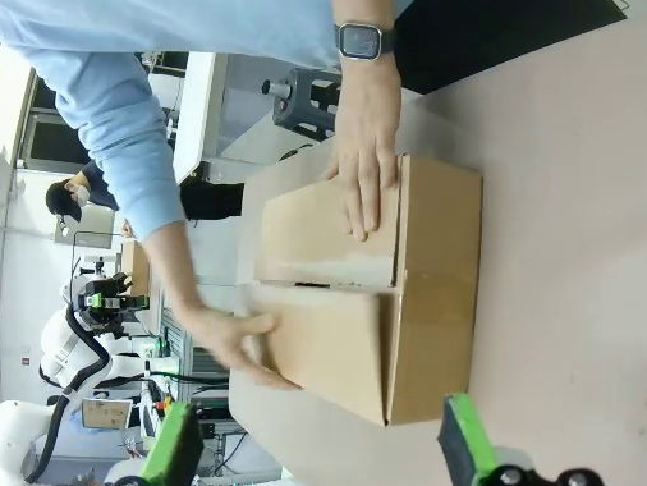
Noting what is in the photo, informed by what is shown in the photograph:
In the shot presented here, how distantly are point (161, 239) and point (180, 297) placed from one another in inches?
3.29

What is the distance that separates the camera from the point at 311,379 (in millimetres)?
510

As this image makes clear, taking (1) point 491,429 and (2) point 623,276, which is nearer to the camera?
(2) point 623,276

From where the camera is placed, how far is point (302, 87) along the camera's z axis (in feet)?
6.724

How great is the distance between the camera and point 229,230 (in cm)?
381.3

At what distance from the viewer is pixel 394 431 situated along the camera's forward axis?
20.97 inches

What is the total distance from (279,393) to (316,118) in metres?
1.533

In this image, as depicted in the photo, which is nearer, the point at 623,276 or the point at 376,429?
the point at 623,276

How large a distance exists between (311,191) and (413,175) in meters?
0.187

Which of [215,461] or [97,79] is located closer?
[97,79]

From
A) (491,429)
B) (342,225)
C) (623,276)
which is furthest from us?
(342,225)

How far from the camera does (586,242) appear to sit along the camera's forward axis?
0.342m

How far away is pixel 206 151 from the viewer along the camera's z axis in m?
1.658

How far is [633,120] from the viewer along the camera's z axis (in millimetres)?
305

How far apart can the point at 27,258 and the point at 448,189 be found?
579.8 cm

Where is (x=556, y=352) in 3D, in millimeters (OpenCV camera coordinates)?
(201, 90, 354)

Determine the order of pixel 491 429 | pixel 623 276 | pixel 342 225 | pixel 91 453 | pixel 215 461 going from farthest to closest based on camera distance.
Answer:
1. pixel 91 453
2. pixel 215 461
3. pixel 342 225
4. pixel 491 429
5. pixel 623 276

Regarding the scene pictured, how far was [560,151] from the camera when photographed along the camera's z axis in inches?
14.61

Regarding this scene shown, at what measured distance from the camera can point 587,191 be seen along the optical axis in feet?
1.130

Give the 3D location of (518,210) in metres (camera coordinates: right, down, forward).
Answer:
(0.185, -0.033, 0.412)

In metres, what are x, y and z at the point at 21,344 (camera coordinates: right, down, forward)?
(-3.722, 1.215, 4.729)

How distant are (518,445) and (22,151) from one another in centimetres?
615.1

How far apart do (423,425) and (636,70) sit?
42.4cm
